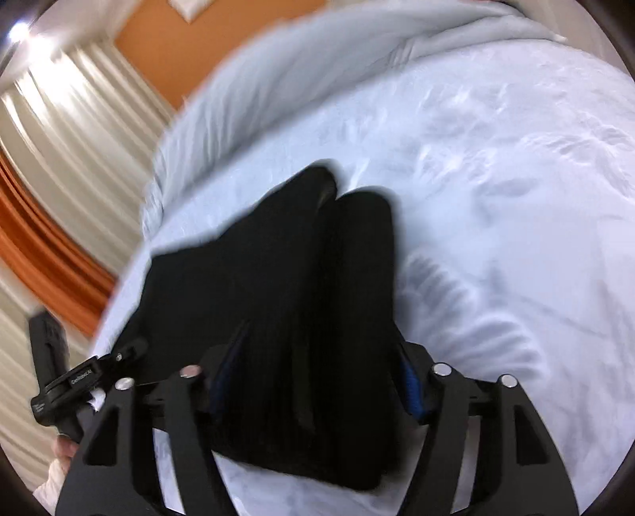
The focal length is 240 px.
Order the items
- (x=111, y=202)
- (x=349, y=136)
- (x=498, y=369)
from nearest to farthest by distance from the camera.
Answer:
(x=498, y=369), (x=349, y=136), (x=111, y=202)

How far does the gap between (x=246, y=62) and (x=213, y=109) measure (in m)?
0.17

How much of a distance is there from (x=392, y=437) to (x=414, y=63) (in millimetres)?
728

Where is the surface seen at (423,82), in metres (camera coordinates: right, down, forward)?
(0.198, -0.322, 0.330)

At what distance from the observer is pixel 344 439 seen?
68mm

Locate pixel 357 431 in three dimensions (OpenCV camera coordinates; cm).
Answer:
(1.5, 6.1, 6.9)

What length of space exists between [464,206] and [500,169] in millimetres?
51

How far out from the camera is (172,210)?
0.77 meters

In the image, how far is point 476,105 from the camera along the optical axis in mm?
201

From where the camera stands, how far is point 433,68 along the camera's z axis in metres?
0.37

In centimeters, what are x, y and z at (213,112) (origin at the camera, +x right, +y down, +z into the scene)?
(-29.0, -41.4, 56.1)

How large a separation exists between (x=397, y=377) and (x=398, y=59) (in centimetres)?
69.2

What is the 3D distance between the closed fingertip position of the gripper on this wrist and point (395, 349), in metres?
0.05

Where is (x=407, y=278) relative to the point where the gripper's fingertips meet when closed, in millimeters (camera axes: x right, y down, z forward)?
(50, -25, 1)

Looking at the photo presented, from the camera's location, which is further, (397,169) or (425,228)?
(397,169)

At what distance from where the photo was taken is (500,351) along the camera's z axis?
0.08m

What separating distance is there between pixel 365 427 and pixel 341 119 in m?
0.44

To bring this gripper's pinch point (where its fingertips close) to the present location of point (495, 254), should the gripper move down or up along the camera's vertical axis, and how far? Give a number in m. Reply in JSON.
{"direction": "up", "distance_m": 0.038}

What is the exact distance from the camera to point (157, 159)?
2.411ft

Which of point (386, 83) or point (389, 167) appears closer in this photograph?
point (389, 167)

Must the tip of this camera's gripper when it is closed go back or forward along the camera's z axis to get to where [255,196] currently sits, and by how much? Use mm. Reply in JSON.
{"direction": "forward", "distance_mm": 213}

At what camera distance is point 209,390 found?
70mm

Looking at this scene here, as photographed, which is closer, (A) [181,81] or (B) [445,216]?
(B) [445,216]

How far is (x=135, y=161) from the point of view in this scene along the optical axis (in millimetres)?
1336

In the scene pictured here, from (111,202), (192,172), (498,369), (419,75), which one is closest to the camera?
(498,369)

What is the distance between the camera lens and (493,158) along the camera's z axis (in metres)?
0.14

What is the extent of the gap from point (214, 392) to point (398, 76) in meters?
0.64
